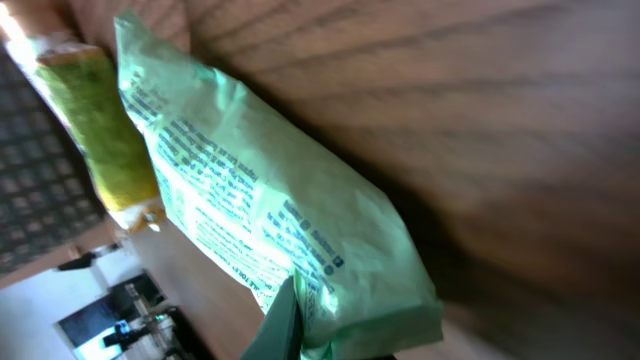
<question>How far is the spot at 97,278 from me, looking through this camera?</question>
<answer>Somewhere near 130.9 inches.</answer>
<question>Distance from camera to the packet at 259,200: does it exceed 6.3 inches? Write 1 for yes and 0 for no.</question>
<answer>0</answer>
<question>Which is closer to where the photo was taken from, the spot at 335,114 or the spot at 22,316?</question>
<answer>The spot at 335,114 sits closer.</answer>
<question>Depth difference? the spot at 78,336 vs. the spot at 216,147.</question>
<answer>89.6 inches behind.</answer>
<question>The spot at 22,316 and the spot at 97,278: distance?</question>
<answer>Roughly 24.0 inches in a straight line.</answer>
<question>I'm wondering how far the packet at 259,200 is from the spot at 216,147.</question>
<answer>About 0.9 inches, straight-line.</answer>
<question>How far into the scene is the spot at 405,119, counting from the camera?</question>
<answer>The spot at 405,119 sits about 2.5 inches away.</answer>
<question>How far from the camera would you say the spot at 265,235 is?</question>
<answer>Estimated at 3.3 inches.</answer>
